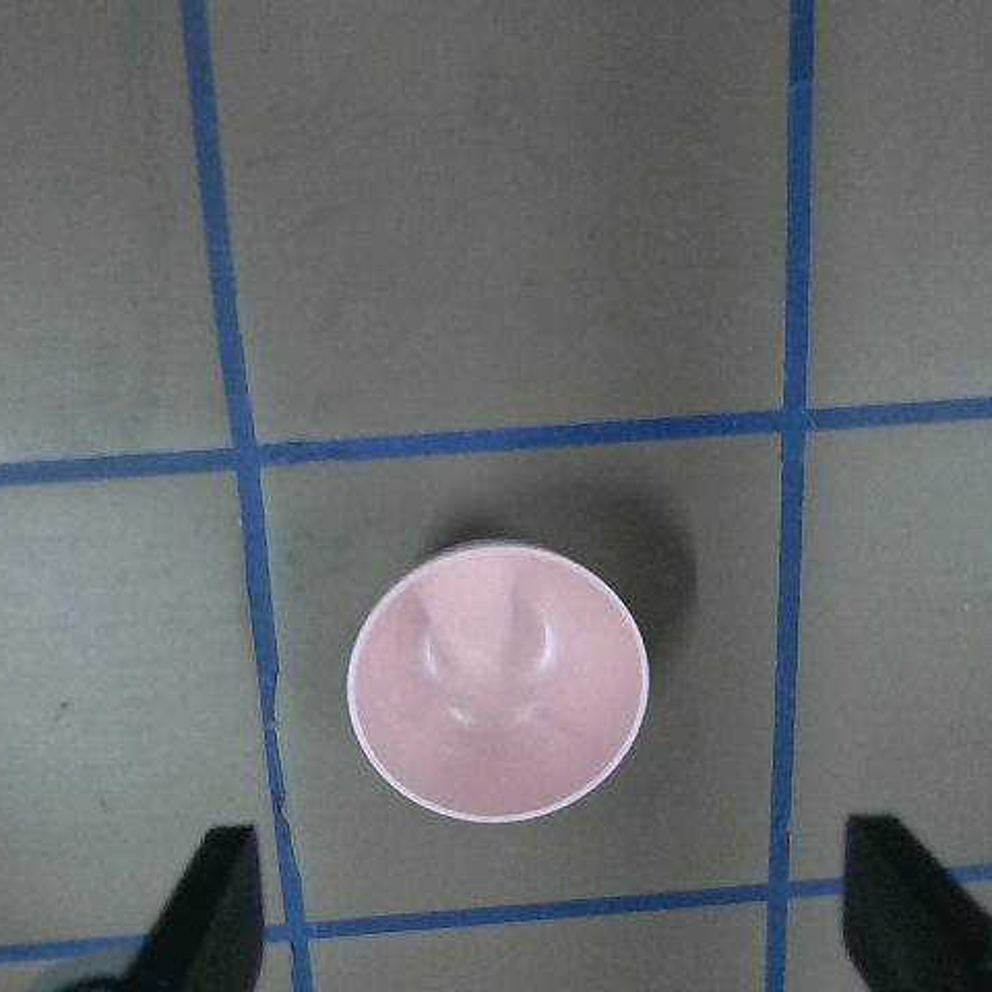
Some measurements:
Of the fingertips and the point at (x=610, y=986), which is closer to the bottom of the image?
the point at (x=610, y=986)

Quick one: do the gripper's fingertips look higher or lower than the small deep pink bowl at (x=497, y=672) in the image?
lower

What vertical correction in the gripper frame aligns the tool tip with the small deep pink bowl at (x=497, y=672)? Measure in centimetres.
4.8 down

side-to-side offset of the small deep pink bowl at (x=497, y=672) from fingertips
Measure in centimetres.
0.5 left

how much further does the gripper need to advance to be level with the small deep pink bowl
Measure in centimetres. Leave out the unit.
26.5

